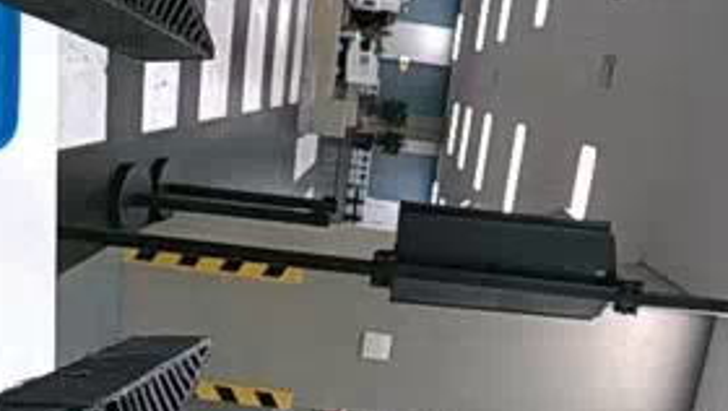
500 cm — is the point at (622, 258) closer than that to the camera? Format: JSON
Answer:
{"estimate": true}
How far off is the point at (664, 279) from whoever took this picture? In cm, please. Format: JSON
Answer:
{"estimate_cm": 280.5}
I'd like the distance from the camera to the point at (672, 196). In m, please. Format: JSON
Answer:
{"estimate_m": 2.862}
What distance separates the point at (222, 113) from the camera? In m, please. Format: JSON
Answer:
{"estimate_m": 3.570}
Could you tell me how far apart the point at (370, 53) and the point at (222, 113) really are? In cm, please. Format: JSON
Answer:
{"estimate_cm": 458.2}
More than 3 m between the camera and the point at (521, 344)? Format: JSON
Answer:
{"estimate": false}
